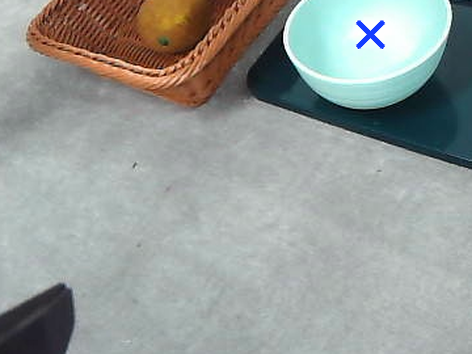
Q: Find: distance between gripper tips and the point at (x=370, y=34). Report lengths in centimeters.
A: about 37.7 cm
